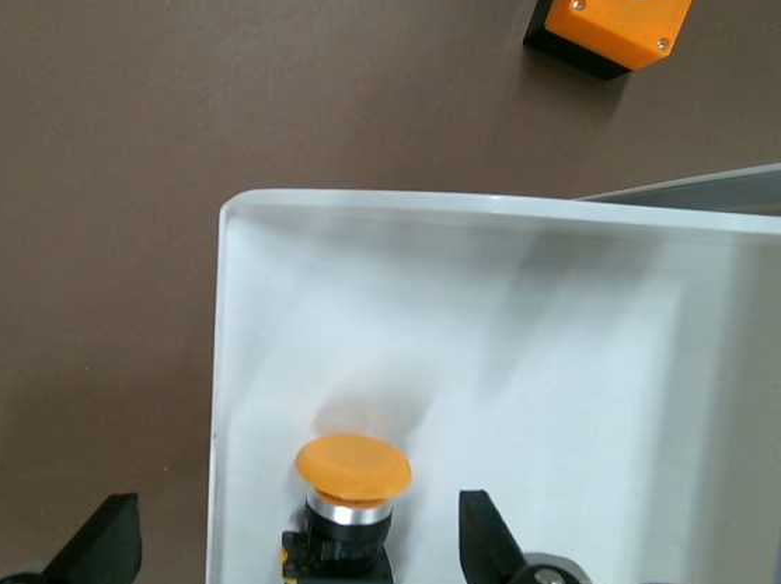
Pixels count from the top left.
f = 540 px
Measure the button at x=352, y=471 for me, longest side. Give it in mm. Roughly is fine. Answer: 38
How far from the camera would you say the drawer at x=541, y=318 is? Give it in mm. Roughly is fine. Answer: 202
